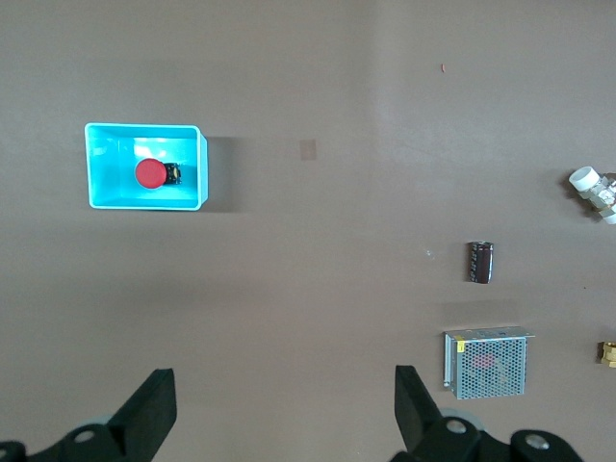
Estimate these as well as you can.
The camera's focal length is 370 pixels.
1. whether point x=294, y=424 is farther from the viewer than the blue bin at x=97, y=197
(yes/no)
Yes.
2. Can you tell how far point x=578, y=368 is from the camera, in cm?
About 62.0 cm.
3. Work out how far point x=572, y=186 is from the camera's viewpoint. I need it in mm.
About 575 mm.
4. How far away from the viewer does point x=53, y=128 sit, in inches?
About 21.0 in.
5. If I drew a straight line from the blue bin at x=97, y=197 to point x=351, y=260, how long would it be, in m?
About 0.367 m.
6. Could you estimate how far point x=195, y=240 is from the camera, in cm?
About 56.6 cm.
